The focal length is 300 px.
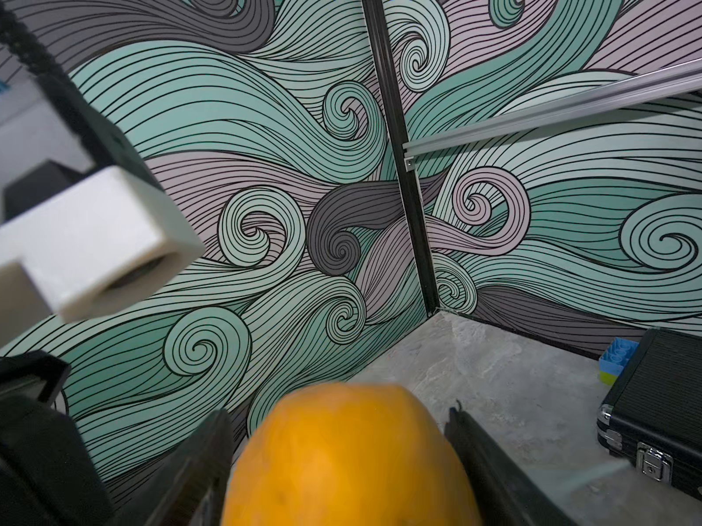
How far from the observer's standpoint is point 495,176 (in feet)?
1.89

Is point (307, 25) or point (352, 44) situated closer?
point (307, 25)

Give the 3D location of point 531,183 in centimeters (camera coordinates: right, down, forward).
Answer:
(31.6, -13.1, 53.0)

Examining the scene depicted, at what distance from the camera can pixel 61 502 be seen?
7.4 centimetres

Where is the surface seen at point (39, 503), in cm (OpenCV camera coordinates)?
(-7.7, 5.5, 7.0)

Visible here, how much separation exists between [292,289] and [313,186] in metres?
0.20

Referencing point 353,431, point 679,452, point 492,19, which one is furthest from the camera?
point 492,19

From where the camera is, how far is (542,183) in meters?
0.52

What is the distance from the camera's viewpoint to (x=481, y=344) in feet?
2.02

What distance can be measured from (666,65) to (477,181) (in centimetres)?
27.7

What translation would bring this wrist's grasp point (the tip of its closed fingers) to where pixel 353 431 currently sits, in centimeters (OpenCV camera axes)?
(0.4, -1.2, -2.4)

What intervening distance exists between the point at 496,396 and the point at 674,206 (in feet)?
1.13

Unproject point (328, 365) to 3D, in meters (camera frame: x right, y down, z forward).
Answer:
(-0.052, 0.222, 0.684)

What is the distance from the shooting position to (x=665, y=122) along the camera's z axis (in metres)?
0.38

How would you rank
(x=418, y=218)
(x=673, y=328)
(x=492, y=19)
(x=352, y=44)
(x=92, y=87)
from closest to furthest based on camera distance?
(x=92, y=87), (x=673, y=328), (x=492, y=19), (x=352, y=44), (x=418, y=218)

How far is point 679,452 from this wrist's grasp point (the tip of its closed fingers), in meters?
0.42

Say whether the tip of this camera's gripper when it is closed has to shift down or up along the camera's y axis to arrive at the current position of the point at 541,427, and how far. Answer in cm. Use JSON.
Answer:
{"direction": "down", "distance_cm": 16.7}

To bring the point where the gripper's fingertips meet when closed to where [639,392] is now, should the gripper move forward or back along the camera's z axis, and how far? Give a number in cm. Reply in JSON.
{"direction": "forward", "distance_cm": 27.4}

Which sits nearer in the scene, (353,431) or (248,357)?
(353,431)

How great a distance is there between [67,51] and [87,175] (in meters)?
0.52

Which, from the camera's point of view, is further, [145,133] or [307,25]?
[307,25]

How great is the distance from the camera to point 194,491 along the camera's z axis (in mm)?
71

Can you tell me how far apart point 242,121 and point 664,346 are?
2.352 feet

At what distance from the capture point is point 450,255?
0.72 meters

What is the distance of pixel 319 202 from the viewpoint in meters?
0.63

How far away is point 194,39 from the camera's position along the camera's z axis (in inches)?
18.25
